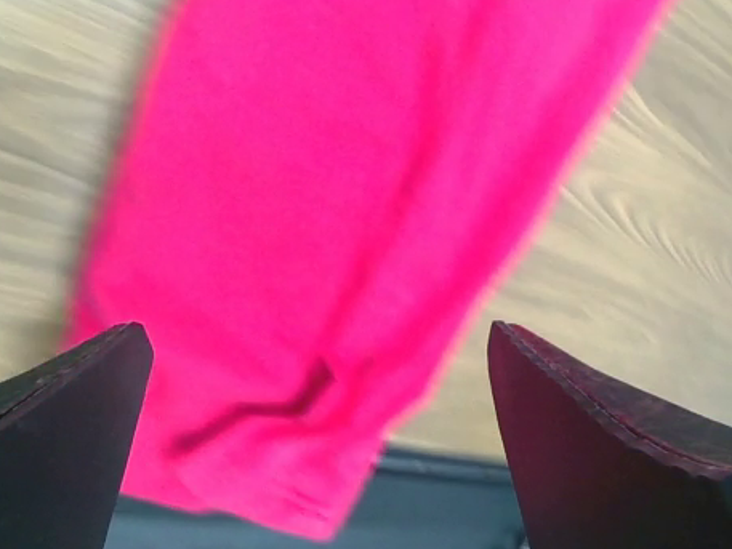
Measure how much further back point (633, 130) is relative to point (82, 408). ~246 millimeters.
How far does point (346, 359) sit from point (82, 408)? ~216 millimeters.
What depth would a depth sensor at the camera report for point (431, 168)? ~301 millimeters.
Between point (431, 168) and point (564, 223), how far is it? ~106 millimeters.
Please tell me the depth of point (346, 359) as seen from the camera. ~324 millimeters.
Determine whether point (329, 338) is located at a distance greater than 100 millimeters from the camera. Yep.
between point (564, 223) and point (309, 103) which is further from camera Point (564, 223).
